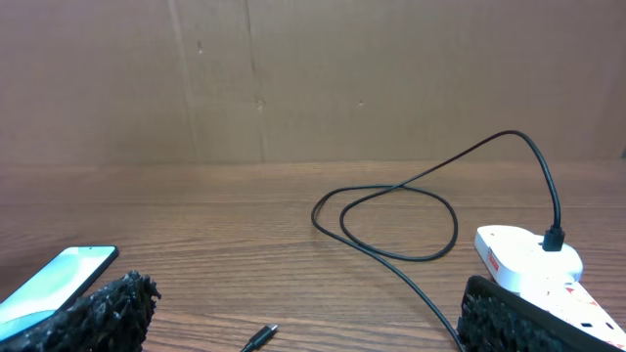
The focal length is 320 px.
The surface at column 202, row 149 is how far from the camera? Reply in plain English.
From the viewpoint of this photo, the surface at column 202, row 149 is 66.0 centimeters away.
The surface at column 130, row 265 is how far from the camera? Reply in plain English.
From the viewpoint of this photo, the surface at column 130, row 265 is 38.5 centimeters away.
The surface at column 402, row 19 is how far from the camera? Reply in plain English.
From the viewpoint of this photo, the surface at column 402, row 19 is 51.8 centimeters away.
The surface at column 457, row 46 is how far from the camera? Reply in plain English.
From the viewpoint of this photo, the surface at column 457, row 46 is 52.5 centimeters away.
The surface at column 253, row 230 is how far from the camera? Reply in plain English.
From the viewpoint of this photo, the surface at column 253, row 230 is 43.7 centimeters away.
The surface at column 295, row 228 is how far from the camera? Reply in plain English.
From the viewpoint of this photo, the surface at column 295, row 228 is 43.3 centimeters away.
